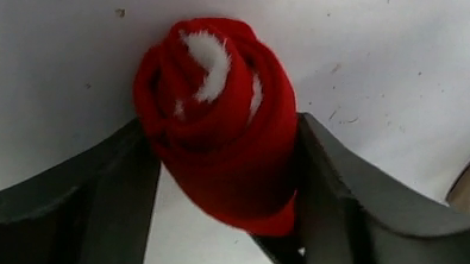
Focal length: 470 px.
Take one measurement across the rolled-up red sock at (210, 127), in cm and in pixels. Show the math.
True size ≈ 4.3 cm
Opposite edges: (142, 127), (296, 127)
Size in pixels = 296 − 142 = 154 px
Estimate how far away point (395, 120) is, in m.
0.258
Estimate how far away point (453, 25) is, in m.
0.241
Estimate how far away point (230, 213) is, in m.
0.137
